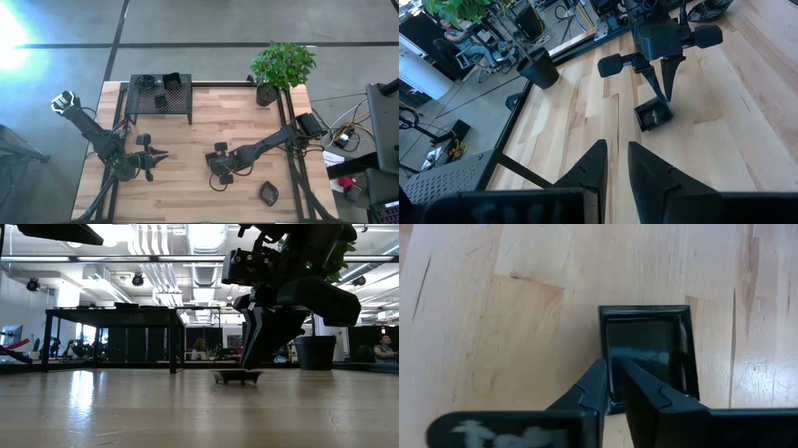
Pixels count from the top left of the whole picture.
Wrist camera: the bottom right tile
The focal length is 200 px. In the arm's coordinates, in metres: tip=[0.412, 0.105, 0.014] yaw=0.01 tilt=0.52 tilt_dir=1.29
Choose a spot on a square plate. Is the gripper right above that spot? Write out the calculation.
Square plate: at (649, 345)
Where the gripper would land: (608, 367)
Offset right in the picture ~ 0.024 m
Offset up in the picture ~ 0.014 m
Picture right, in the arm's axes = (cos(yaw), sin(yaw)) = (cos(0.01), sin(0.01)) = (1.000, 0.010)
Picture up, in the arm's axes = (-sin(yaw), cos(yaw)) = (-0.010, 1.000)
Move = offset right * picture right + offset up * picture up = 0.024 * (1.000, 0.010) + 0.014 * (-0.010, 1.000) = (0.024, 0.014) m
New position = tip + move = (0.412, 0.105) + (0.024, 0.014) = (0.436, 0.119) m
Distance to move = sqrt(0.024**2 + 0.014**2) = 0.028 m
Lined up (within 0.02 m)? 0.028 >= 0.02, so no
